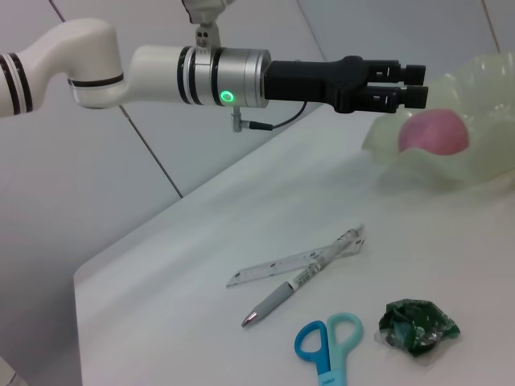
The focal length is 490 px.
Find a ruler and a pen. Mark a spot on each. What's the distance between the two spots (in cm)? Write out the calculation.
Ruler: pixel (298, 261), depth ≈ 47.3 cm
Pen: pixel (288, 287), depth ≈ 43.2 cm
Gap in the image plane ≈ 2.1 cm
Depth gap = 47.3 - 43.2 = 4.1 cm
Straight-line distance = sqrt(gap in the image plane^2 + depth gap^2) = sqrt(2.1^2 + 4.1^2) = 4.6 cm
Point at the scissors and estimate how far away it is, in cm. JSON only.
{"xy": [330, 359], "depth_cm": 33.5}
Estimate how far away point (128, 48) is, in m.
0.79
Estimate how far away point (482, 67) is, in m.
0.54
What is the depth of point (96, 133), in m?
0.79
